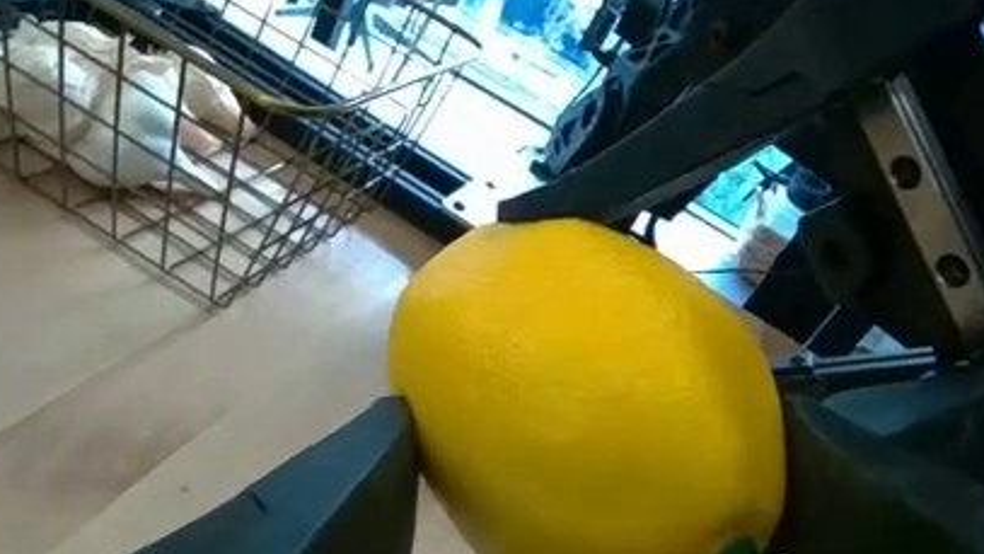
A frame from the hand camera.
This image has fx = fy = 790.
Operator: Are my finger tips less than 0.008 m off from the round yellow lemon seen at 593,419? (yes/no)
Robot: no
